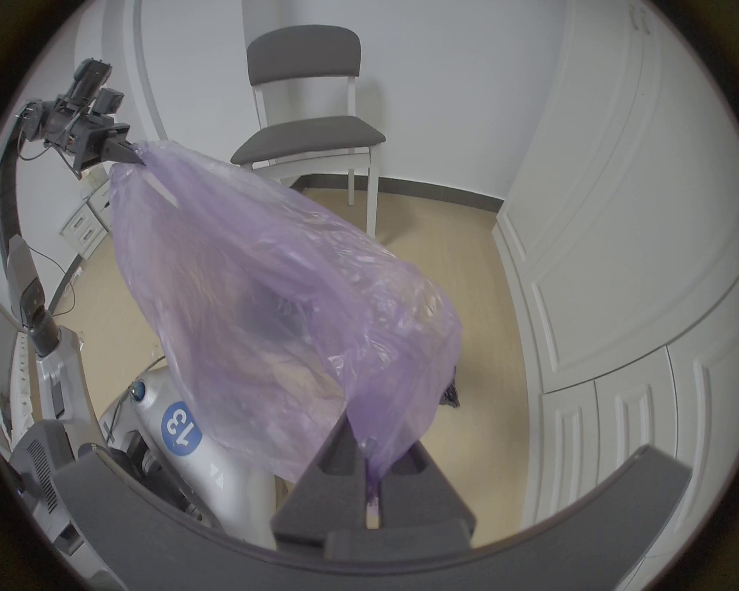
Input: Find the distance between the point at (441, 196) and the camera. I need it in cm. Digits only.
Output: 100.3
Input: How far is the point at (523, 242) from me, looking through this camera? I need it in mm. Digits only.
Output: 615
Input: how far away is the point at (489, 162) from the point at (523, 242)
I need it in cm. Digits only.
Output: 50.5
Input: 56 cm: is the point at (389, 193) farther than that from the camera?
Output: yes
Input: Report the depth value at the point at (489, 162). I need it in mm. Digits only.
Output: 789
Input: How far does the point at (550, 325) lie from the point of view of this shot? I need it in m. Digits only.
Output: 0.448
